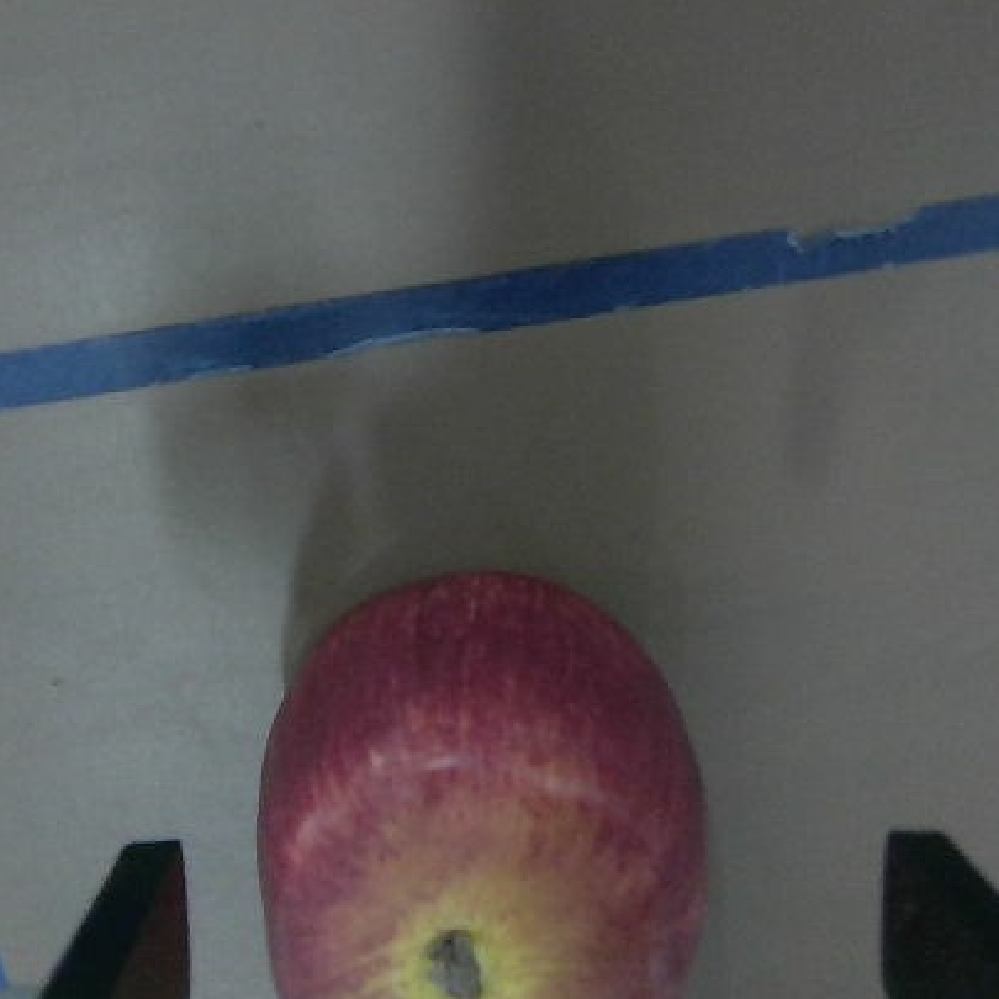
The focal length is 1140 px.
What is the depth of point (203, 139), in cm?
18.9
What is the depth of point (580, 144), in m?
0.19
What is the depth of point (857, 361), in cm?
20.8
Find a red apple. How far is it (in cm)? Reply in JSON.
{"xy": [484, 817], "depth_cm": 15.8}
